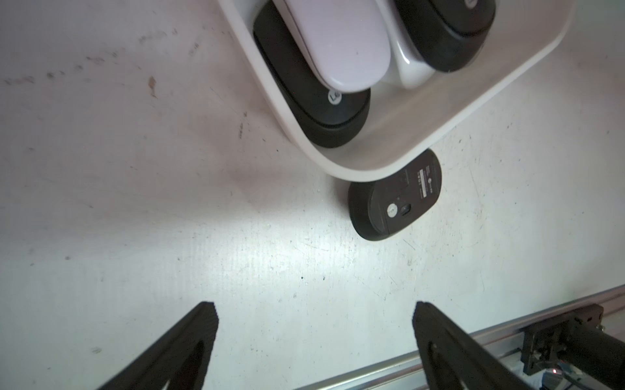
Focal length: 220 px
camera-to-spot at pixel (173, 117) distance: 14.0 centimeters
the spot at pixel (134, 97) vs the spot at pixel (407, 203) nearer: the spot at pixel (134, 97)
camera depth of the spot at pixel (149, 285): 14.9 centimeters
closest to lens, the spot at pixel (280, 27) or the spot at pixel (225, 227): the spot at pixel (280, 27)
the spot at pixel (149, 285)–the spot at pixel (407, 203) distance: 19.6 centimeters
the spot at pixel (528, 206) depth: 28.0 centimeters
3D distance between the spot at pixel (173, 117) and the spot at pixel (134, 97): 2.2 centimeters
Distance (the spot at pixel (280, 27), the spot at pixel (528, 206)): 34.9 centimeters
